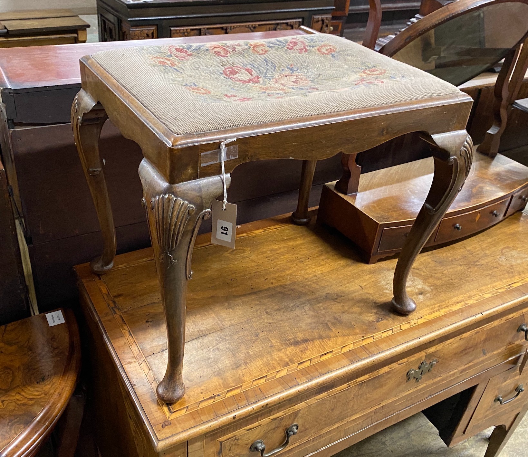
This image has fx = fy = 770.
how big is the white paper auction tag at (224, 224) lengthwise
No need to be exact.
About 0.06 m, I think.
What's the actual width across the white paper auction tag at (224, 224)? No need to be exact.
Approximately 0.03 m.
